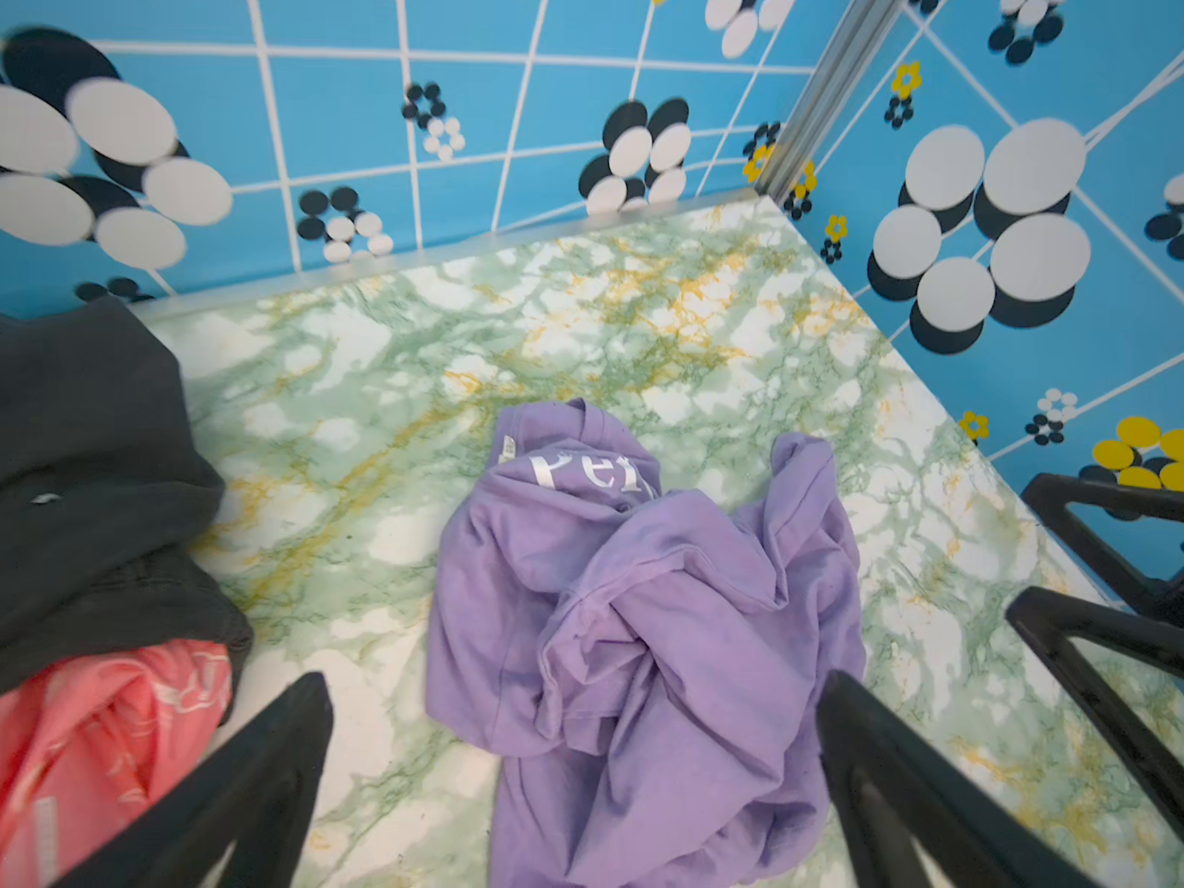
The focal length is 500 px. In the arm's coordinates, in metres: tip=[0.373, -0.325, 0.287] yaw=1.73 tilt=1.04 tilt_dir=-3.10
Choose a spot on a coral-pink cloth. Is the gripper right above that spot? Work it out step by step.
Coral-pink cloth: at (78, 747)
Going straight down, the gripper lands at: (478, 735)
Gap right in the picture ≈ -0.178 m
Gap up in the picture ≈ -0.005 m
Picture right, in the arm's axes = (cos(yaw), sin(yaw)) = (cos(1.73), sin(1.73)) = (-0.159, 0.987)
Picture up, in the arm's axes = (-sin(yaw), cos(yaw)) = (-0.987, -0.159)
Move = gap right × picture right + gap up × picture up = -0.178 × (-0.159, 0.987) + (-0.005) × (-0.987, -0.159) = (0.033, -0.175) m
New position = tip + move = (0.373, -0.325) + (0.033, -0.175) = (0.406, -0.500) m
Distance to move = √(0.033² + (-0.175)²) = 0.178 m
Lined up (within 0.02 m)? 0.178 ≥ 0.02, so no
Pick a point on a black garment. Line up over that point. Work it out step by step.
Black garment: at (24, 488)
Going straight down, the gripper lands at: (478, 735)
Gap right in the picture ≈ -0.240 m
Gap up in the picture ≈ 0.097 m
Picture right, in the arm's axes = (cos(yaw), sin(yaw)) = (cos(1.73), sin(1.73)) = (-0.159, 0.987)
Picture up, in the arm's axes = (-sin(yaw), cos(yaw)) = (-0.987, -0.159)
Move = gap right × picture right + gap up × picture up = -0.240 × (-0.159, 0.987) + 0.097 × (-0.987, -0.159) = (-0.058, -0.252) m
New position = tip + move = (0.373, -0.325) + (-0.058, -0.252) = (0.315, -0.577) m
Distance to move = √((-0.058)² + (-0.252)²) = 0.259 m
Lined up before the move (within 0.02 m)? 0.259 ≥ 0.02, so no
